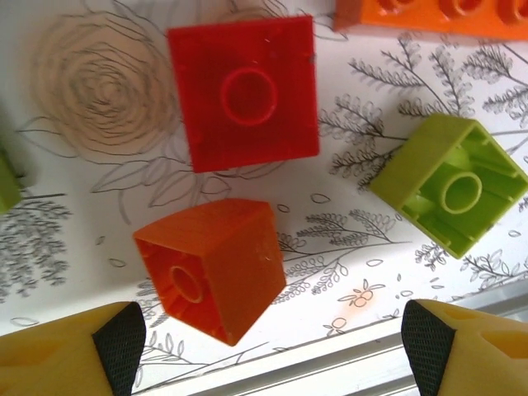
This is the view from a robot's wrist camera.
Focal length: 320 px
**Question:** Panning which way, left or right, would carry the green brick at pixel (450, 183) out of view before it ever reaches the centre? Format: JSON
**Answer:** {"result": "left"}

**Question:** As the camera sees it, on which side, right or left, is the red brick at pixel (245, 91) free to be touched without a sideways swipe also catching the green brick at pixel (450, 183)? Format: JSON
**Answer:** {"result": "left"}

**Question:** Cropping away the lower part of the picture bit by bit, which of the red brick at pixel (245, 91) or the orange-red brick at pixel (210, 268) is the last to remain? Format: JSON
**Answer:** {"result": "the red brick"}

**Question:** Sweeping upward from the bottom border of the picture, would the orange-red brick at pixel (210, 268) be reached after the red brick at pixel (245, 91)? Format: JSON
**Answer:** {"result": "no"}

